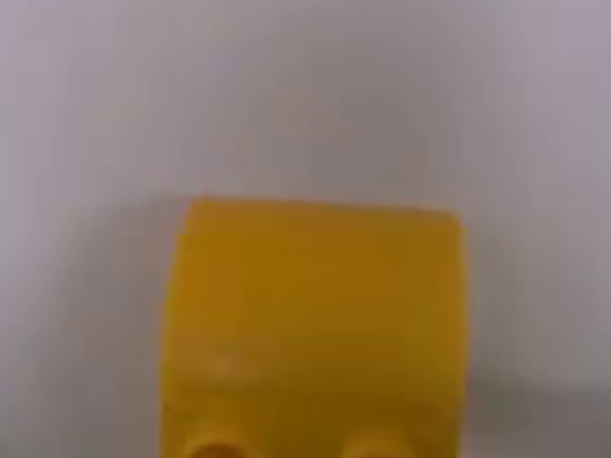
Operator: Which is closest to the camera between the point at (101, 245) and the yellow block @ (315, 422)?
Robot: For the point at (101, 245) versus the yellow block @ (315, 422), closer to the camera is the yellow block @ (315, 422).
Operator: Distance from the point at (343, 47) to the point at (293, 111)?
Robot: The point at (343, 47) lies at a distance from the point at (293, 111) of about 1.0 cm.
Operator: Let me check the distance from the yellow block @ (315, 422) to the point at (259, 436).
Robot: The straight-line distance between the yellow block @ (315, 422) and the point at (259, 436) is 0.6 cm.
Operator: What depth would a depth sensor at the camera report for the point at (259, 436)?
Robot: The point at (259, 436) appears at a camera distance of 8.0 cm.
Operator: Estimate how far from the lens the point at (293, 111) is.
Robot: Measured from the camera, the point at (293, 111) is 9.6 cm away.
